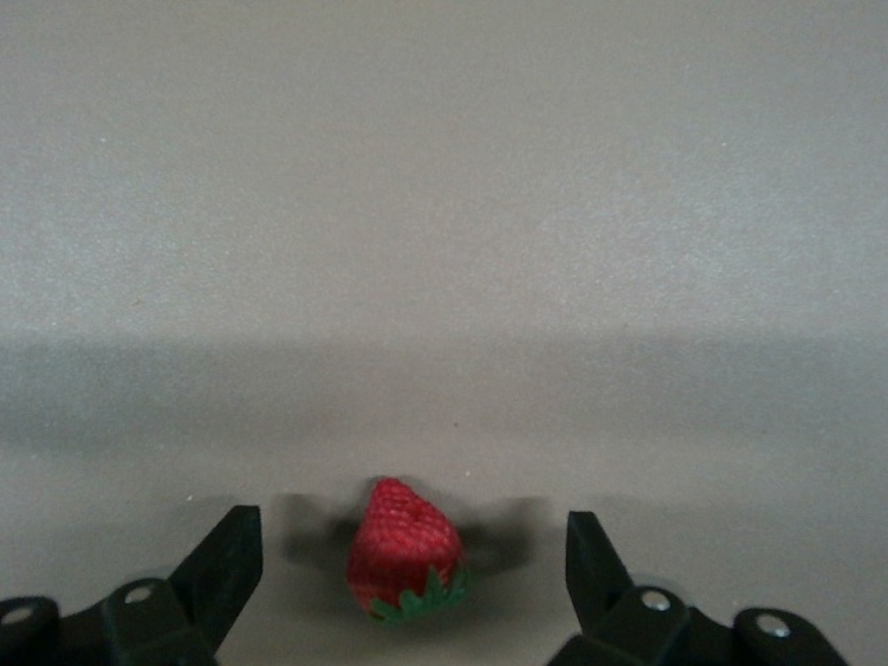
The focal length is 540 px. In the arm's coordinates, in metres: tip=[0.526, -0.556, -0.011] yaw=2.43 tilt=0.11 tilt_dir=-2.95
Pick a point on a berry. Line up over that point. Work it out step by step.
Berry: at (404, 550)
Spot straight below the gripper: (414, 542)
Offset right in the image ≈ -0.002 m
Offset up in the image ≈ 0.009 m
Image right, in the arm's axes = (cos(yaw), sin(yaw)) = (cos(2.43), sin(2.43)) = (-0.757, 0.653)
Image up, in the arm's axes = (-sin(yaw), cos(yaw)) = (-0.653, -0.757)
Move = offset right × image right + offset up × image up = -0.002 × (-0.757, 0.653) + 0.009 × (-0.653, -0.757) = (-0.004, -0.008) m
New position = tip + move = (0.526, -0.556) + (-0.004, -0.008) = (0.522, -0.564) m
Length of the move = √((-0.004)² + (-0.008)²) = 0.009 m
Already lined up (within 0.02 m)? 0.009 < 0.02, so yes
